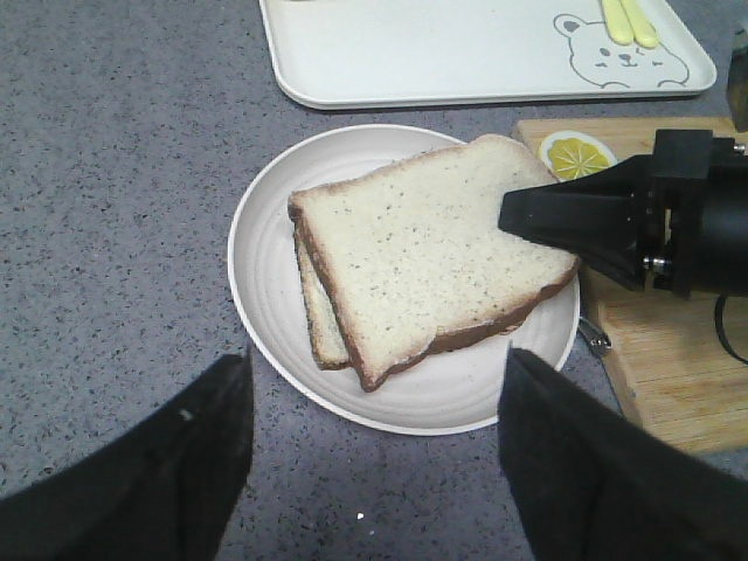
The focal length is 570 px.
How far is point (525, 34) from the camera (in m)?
0.497
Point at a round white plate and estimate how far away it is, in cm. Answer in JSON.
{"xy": [448, 394], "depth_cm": 30.1}
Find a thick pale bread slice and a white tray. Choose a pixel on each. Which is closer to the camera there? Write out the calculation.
Thick pale bread slice: at (418, 271), depth ≈ 29.3 cm
White tray: at (344, 53), depth ≈ 44.1 cm
Comparison: 29.3 < 44.1
Closer to the camera: thick pale bread slice
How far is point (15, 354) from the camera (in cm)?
27.9
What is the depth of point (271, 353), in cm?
28.0
